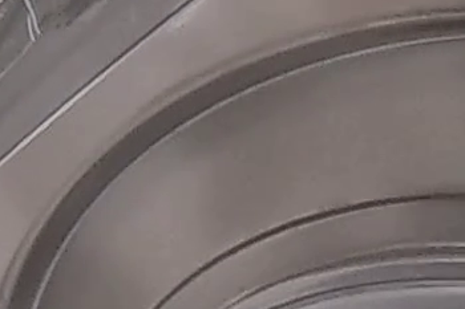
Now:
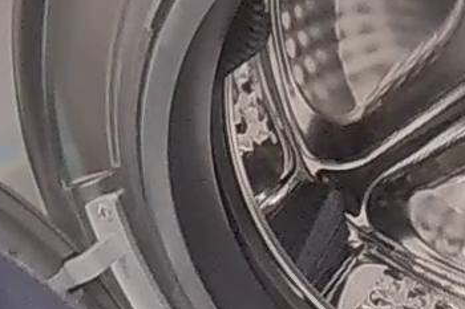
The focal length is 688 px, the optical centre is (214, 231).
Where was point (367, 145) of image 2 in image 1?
out of view
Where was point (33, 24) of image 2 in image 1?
out of view
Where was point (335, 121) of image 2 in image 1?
out of view
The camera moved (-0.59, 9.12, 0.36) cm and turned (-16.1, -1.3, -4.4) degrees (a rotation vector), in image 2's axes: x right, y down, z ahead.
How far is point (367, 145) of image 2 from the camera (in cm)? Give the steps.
In image 1: out of view, so can't triangulate
Estimated depth ≈ 61.8 cm
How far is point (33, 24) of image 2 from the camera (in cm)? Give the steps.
In image 1: out of view, so can't triangulate
Estimated depth ≈ 33.6 cm
